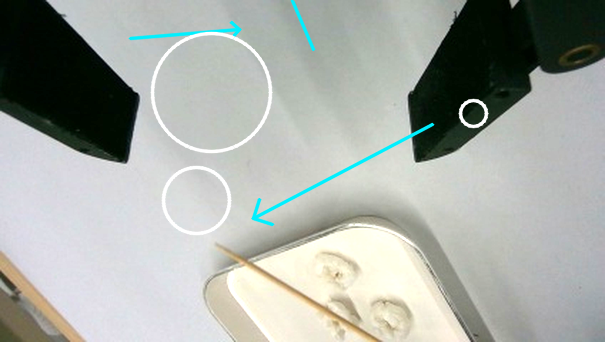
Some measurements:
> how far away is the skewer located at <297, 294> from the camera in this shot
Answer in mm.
203
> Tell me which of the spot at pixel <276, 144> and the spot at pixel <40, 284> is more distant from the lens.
spot at pixel <40, 284>
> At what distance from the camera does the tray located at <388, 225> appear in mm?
147
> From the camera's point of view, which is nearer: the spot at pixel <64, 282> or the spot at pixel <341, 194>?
spot at pixel <341, 194>
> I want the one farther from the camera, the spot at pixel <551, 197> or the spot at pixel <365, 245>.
spot at pixel <365, 245>
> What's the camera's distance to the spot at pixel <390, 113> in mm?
139
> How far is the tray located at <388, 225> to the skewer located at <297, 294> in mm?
90
